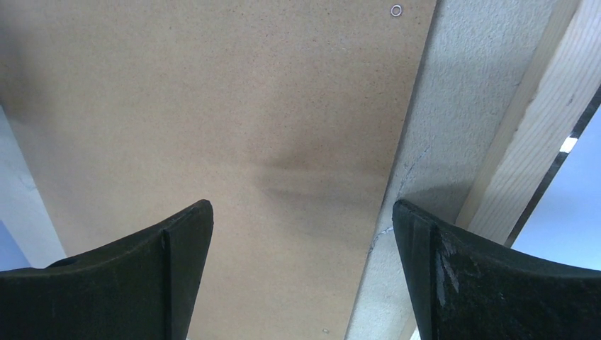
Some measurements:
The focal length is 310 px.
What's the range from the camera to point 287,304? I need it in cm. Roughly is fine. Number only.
22
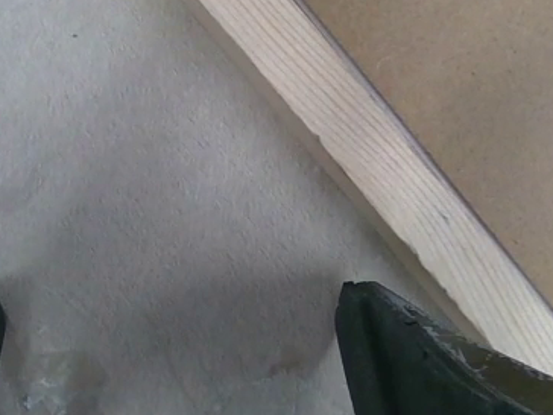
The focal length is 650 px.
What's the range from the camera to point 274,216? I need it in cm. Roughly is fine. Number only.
15
